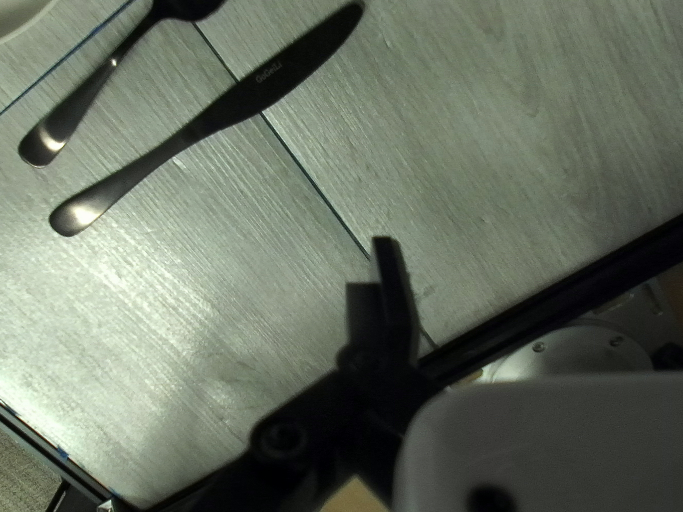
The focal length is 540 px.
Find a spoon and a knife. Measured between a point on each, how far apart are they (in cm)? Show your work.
Spoon: at (67, 112), depth ≈ 32.4 cm
Knife: at (290, 67), depth ≈ 31.7 cm
Offset in the image plane ≈ 13.8 cm
Depth offset = 32.4 - 31.7 = 0.7 cm
Distance = sqrt(offset in the image plane^2 + depth offset^2) = sqrt(13.8^2 + 0.7^2) = 13.8 cm
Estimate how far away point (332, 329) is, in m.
0.399
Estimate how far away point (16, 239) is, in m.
0.363
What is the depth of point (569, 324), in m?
0.396
